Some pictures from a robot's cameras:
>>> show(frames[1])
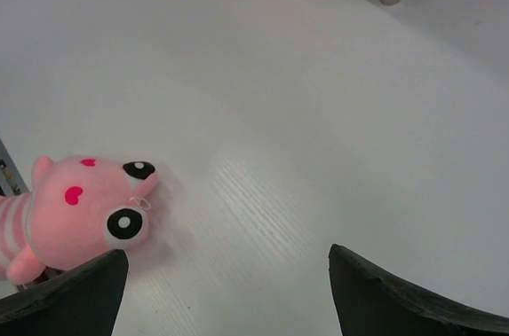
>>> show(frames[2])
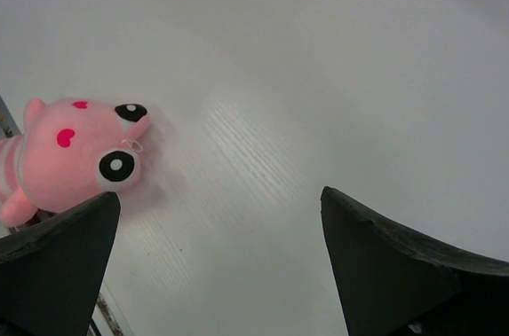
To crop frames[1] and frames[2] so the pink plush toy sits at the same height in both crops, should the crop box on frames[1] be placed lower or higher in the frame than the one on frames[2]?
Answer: lower
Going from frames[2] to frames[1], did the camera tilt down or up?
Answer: up
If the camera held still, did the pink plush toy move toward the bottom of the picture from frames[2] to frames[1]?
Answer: yes
